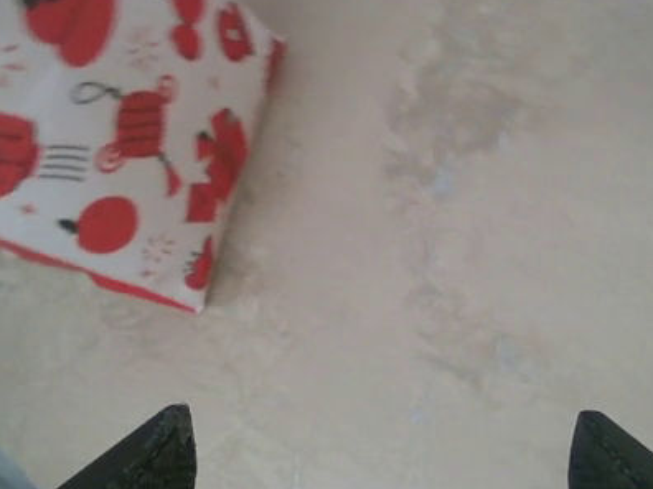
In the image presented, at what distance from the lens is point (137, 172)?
363 millimetres

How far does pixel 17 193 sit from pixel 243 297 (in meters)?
0.157

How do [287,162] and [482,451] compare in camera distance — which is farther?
[287,162]

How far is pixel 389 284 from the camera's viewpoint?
37.8cm

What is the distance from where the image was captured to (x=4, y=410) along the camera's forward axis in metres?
0.526

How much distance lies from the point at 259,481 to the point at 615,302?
22.7cm

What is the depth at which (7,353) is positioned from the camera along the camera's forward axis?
54.2 centimetres

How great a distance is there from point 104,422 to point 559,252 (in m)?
0.330

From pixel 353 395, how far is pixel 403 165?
0.140 m

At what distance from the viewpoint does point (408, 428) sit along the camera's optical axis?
0.350 metres

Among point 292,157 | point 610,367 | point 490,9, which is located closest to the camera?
point 610,367

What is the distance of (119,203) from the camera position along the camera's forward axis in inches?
14.21

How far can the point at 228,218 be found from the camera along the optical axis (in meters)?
0.454

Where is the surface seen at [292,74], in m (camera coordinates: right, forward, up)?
(-0.023, 0.459, 0.120)

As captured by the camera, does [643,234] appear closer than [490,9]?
Yes

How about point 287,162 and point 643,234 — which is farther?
point 287,162

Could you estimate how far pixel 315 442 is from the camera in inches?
14.83

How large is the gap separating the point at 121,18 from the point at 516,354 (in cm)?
26.5

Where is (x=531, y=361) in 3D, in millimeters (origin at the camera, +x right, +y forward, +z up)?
(104, 324, -59)

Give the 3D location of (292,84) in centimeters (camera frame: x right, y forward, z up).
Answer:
(-2.3, 45.7, 11.3)

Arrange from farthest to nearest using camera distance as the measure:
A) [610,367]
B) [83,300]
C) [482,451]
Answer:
[83,300]
[482,451]
[610,367]

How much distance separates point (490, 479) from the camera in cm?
32.0

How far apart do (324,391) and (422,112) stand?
178 millimetres
